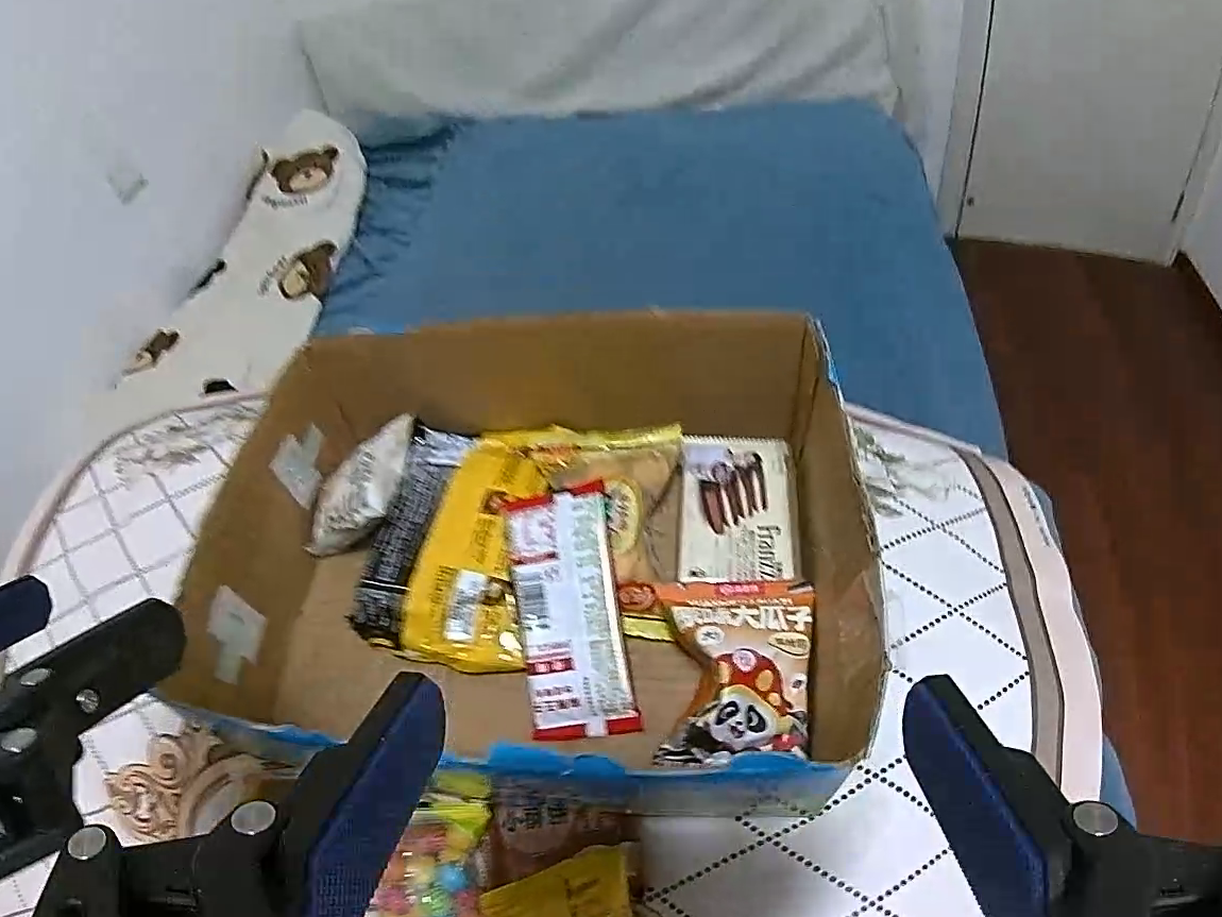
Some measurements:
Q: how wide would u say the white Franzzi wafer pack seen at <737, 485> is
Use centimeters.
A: That'd be about 6.4 cm.
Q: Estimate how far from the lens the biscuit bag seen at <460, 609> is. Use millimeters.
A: I'd estimate 341 mm.
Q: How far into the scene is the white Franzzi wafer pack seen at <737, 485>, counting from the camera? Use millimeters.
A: Maybe 378 mm.
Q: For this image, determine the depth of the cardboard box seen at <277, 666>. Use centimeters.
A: Around 34.9 cm.
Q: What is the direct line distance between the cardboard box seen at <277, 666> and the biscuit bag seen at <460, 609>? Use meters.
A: About 0.138 m apart.
